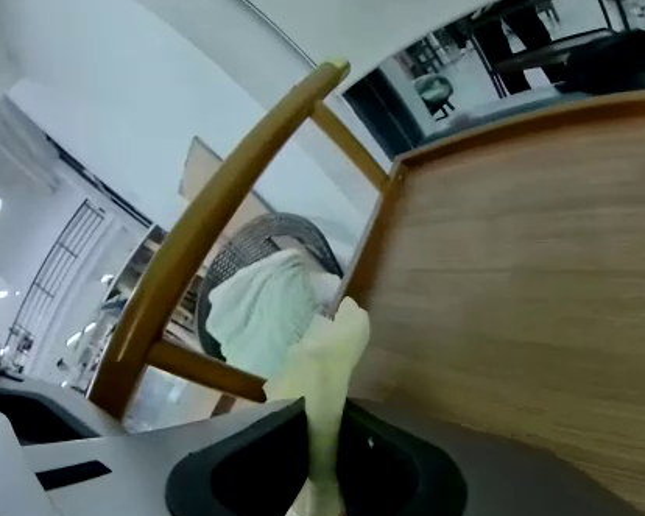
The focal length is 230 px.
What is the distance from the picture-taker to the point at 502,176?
147mm

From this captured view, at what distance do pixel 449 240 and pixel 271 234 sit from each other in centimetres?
69.4

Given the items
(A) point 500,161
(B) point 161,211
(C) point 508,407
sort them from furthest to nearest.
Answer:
1. (B) point 161,211
2. (A) point 500,161
3. (C) point 508,407

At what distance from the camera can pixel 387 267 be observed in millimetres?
182

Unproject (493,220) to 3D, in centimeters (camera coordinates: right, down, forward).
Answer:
(11.1, -2.7, 13.5)

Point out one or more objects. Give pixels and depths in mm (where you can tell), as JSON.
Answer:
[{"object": "yellow cloth", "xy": [331, 357]}, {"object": "curved wooden rail", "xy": [200, 225], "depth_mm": 132}]

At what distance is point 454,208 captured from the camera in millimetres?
167

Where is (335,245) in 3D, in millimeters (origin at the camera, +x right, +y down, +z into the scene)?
(49, -46, 862)

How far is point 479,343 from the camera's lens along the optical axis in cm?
10.2

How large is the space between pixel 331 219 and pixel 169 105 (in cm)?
62.8

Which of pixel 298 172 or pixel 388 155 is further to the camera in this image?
pixel 388 155

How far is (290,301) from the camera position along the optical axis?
0.517 metres

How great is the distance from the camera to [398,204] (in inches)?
8.61

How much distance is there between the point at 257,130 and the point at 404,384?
7.73 inches

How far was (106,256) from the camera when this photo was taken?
459.9 cm

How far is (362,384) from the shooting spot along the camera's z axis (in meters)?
0.135

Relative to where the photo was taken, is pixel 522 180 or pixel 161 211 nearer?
pixel 522 180

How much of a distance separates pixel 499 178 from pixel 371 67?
0.509 metres
